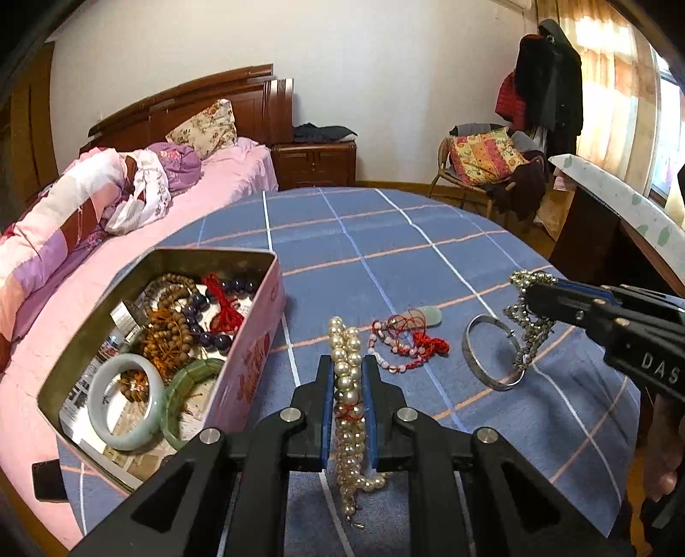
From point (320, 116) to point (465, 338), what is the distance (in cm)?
196.9

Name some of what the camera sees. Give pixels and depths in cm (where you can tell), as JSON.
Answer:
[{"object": "open pink tin", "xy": [257, 364], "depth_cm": 16.4}, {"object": "blue checked bedspread", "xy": [385, 240], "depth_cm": 30.2}, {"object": "pearl necklace", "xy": [348, 369]}, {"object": "silver bangle", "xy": [484, 369]}, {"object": "red cord bracelet", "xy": [407, 343]}]

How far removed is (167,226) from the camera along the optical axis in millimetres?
667

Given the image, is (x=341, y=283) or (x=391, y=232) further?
(x=391, y=232)

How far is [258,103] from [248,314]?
178.1 cm

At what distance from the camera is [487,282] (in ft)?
0.826

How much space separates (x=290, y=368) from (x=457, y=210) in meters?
0.343

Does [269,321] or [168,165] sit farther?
[168,165]

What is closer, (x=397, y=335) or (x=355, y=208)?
(x=397, y=335)

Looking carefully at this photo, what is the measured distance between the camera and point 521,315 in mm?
139

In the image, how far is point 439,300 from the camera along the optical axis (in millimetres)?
234

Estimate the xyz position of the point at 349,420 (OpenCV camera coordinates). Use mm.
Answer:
(2, 58, 114)

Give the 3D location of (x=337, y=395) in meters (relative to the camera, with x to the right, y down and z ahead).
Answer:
(-0.003, 0.044, 0.112)

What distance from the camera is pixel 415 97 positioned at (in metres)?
1.529

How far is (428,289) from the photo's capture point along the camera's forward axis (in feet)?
0.800

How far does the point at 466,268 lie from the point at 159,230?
0.823m

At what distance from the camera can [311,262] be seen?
27.0 centimetres

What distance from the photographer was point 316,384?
98 millimetres
